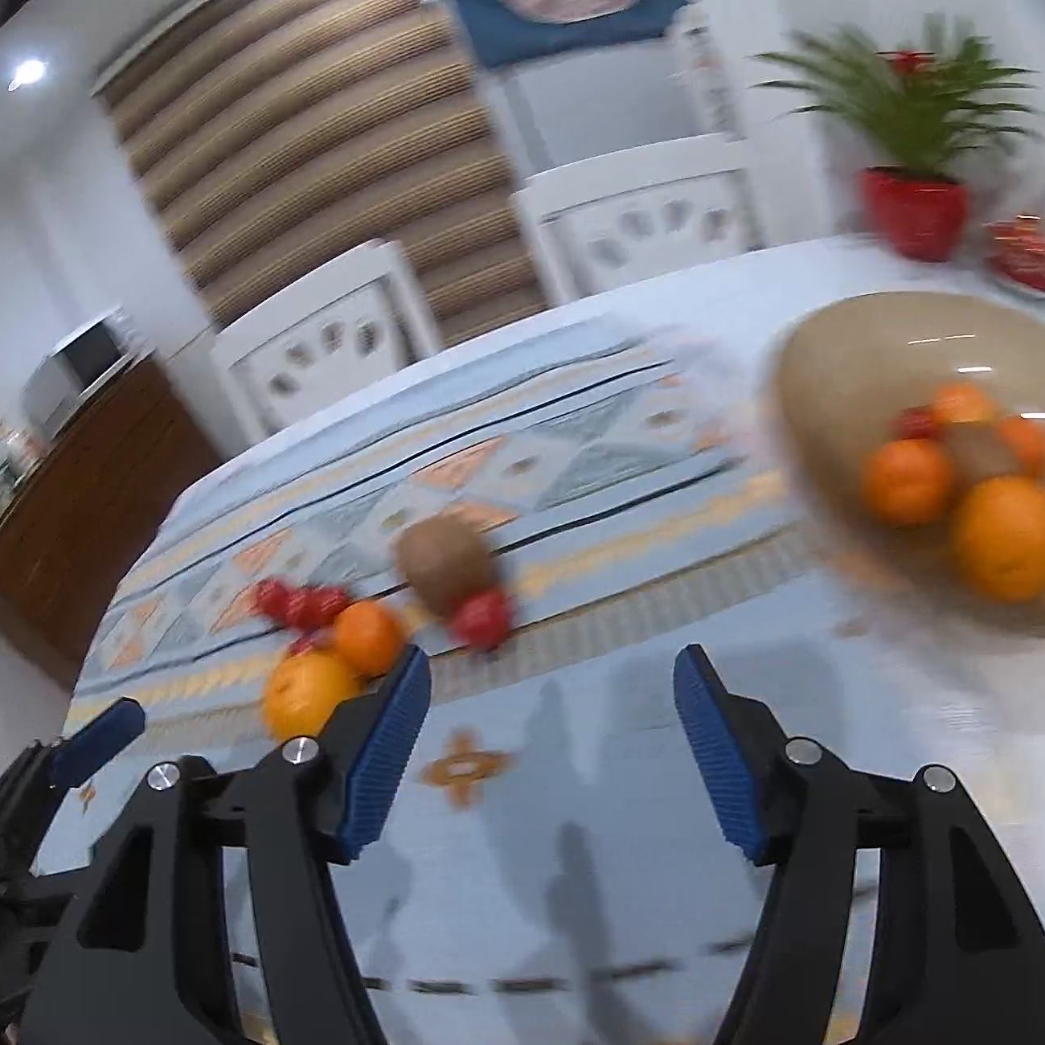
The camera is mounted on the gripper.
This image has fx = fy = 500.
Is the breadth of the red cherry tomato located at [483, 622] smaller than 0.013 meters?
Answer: Nope
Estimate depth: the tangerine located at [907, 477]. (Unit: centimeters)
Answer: 19.5 centimeters from the camera.
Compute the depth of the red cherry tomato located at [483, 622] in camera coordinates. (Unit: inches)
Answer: 9.3 inches.
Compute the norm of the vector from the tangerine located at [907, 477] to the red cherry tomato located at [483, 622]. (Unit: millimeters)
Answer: Looks like 222 millimeters.
